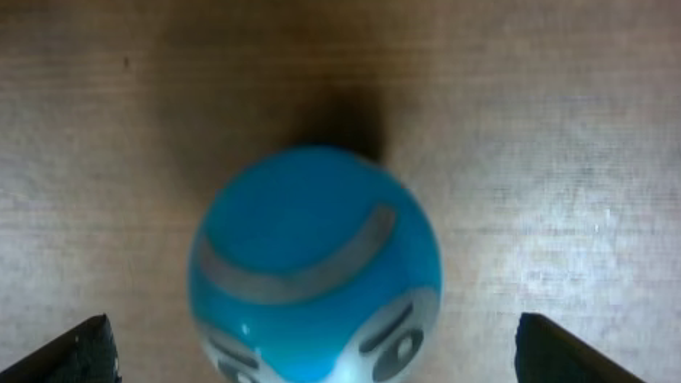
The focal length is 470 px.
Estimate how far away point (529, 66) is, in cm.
11.8
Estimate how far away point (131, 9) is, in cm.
12.2
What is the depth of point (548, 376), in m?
0.082
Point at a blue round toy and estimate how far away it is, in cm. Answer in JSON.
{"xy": [315, 260], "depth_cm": 8.7}
